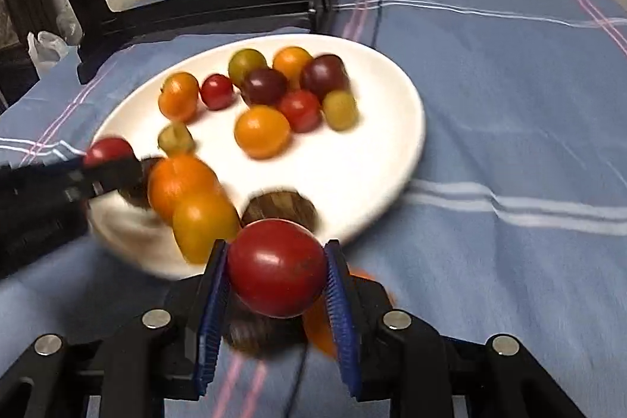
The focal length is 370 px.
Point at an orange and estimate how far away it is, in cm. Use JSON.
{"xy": [174, 178], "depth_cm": 21.2}
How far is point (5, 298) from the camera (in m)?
0.217
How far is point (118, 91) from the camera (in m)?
0.399
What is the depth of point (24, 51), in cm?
130.8
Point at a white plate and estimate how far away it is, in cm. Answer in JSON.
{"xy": [352, 175], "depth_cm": 23.6}
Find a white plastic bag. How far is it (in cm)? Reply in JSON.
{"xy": [44, 49], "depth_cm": 106.4}
